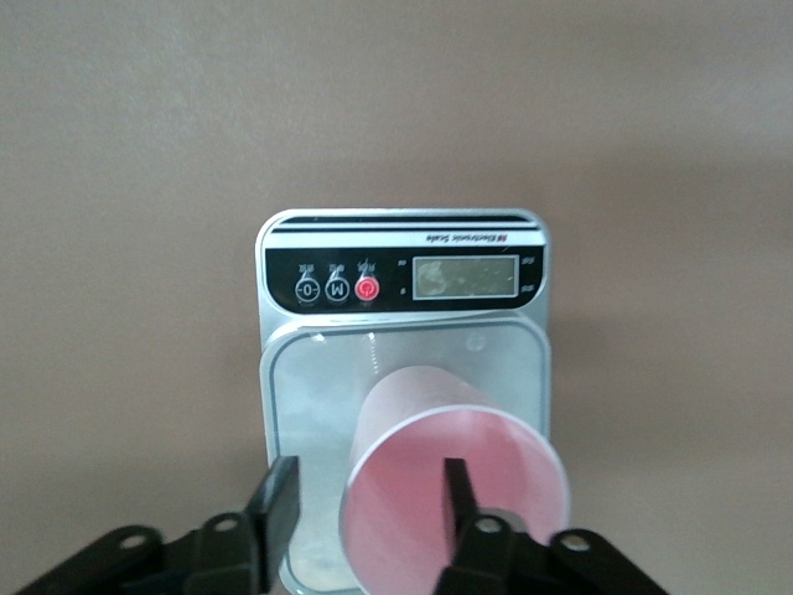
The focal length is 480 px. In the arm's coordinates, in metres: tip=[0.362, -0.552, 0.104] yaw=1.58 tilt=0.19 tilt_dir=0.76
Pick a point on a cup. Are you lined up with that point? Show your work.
Cup: at (423, 415)
Where the gripper would land: (362, 418)
Error right in the picture ~ 0.017 m
Error up in the picture ~ 0.028 m
Picture right, in the arm's axes = (cos(yaw), sin(yaw)) = (cos(1.58), sin(1.58)) = (-0.009, 1.000)
Picture up, in the arm's axes = (-sin(yaw), cos(yaw)) = (-1.000, -0.009)
Move = error right * picture right + error up * picture up = 0.017 * (-0.009, 1.000) + 0.028 * (-1.000, -0.009) = (-0.028, 0.017) m
New position = tip + move = (0.362, -0.552) + (-0.028, 0.017) = (0.334, -0.535) m
Length of the move = sqrt((-0.028)**2 + 0.017**2) = 0.033 m
Lined up (within 0.02 m)? 0.033 >= 0.02, so no
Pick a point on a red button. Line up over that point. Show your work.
Red button: at (367, 288)
Where the gripper would land: (362, 418)
Error right in the picture ~ 0.006 m
Error up in the picture ~ 0.052 m
Picture right, in the arm's axes = (cos(yaw), sin(yaw)) = (cos(1.58), sin(1.58)) = (-0.009, 1.000)
Picture up, in the arm's axes = (-sin(yaw), cos(yaw)) = (-1.000, -0.009)
Move = error right * picture right + error up * picture up = 0.006 * (-0.009, 1.000) + 0.052 * (-1.000, -0.009) = (-0.052, 0.006) m
New position = tip + move = (0.362, -0.552) + (-0.052, 0.006) = (0.310, -0.546) m
Length of the move = sqrt((-0.052)**2 + 0.006**2) = 0.052 m
Already lined up (within 0.02 m)? 0.052 >= 0.02, so no
